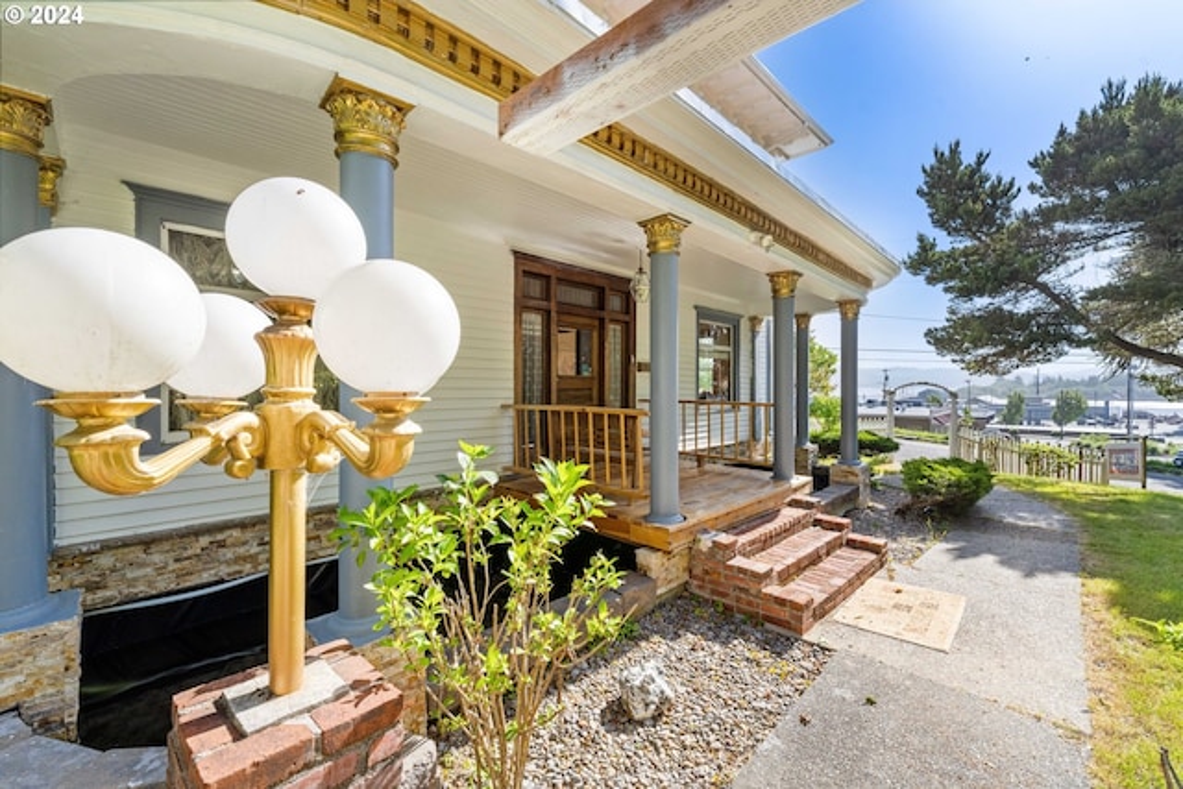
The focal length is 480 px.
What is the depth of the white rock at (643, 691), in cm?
254.5
